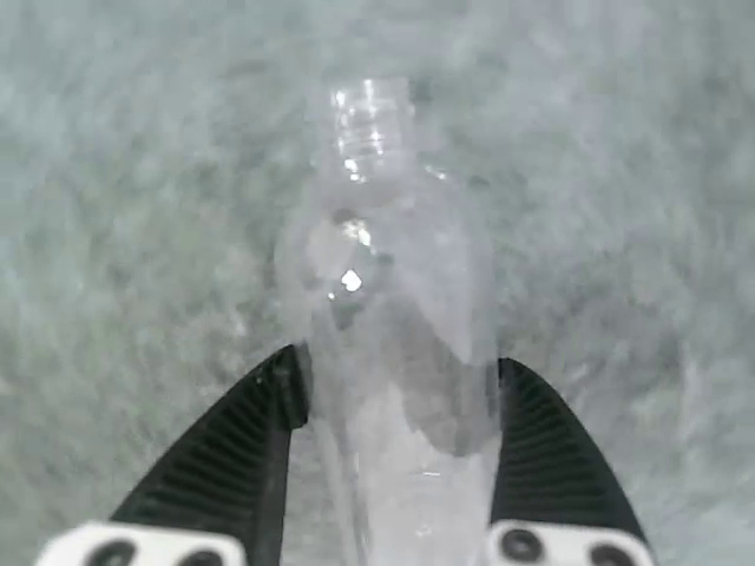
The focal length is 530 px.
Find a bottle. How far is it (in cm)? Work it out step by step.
Position in the image: (383, 270)
Edges: (291, 329), (492, 317)
Size in the image = sqrt((492 - 291)**2 + (329 - 317)**2) = 201 px
True size ~ 5.0 cm
Depth = focal length * true size / size in the image = 530 * 5.0 / 201 = 13.2 cm
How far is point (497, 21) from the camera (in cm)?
11.0
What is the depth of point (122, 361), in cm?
13.8
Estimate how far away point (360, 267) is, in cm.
12.2
